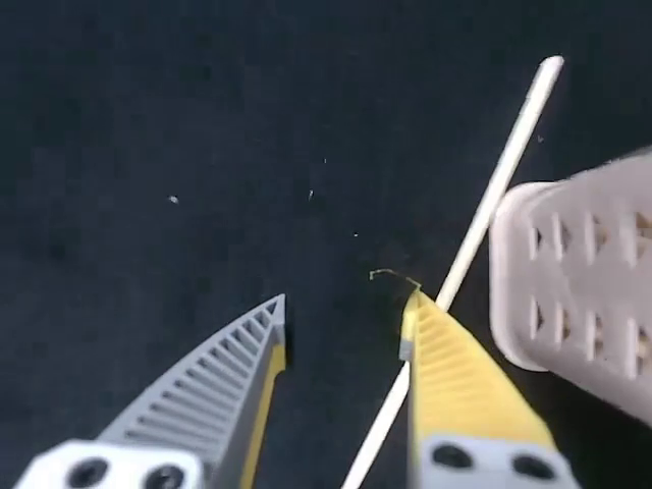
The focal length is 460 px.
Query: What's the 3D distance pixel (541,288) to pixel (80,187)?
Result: Approx. 0.176m
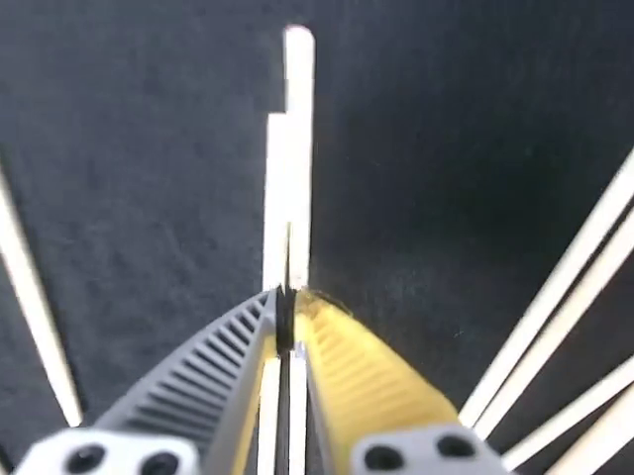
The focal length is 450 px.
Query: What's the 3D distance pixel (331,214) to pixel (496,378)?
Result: Approx. 0.080m
